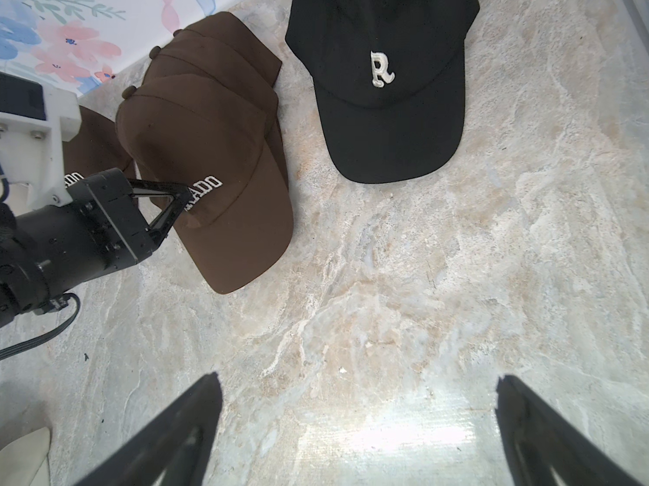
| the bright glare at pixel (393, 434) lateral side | Right |
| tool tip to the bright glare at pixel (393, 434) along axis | 13 centimeters |
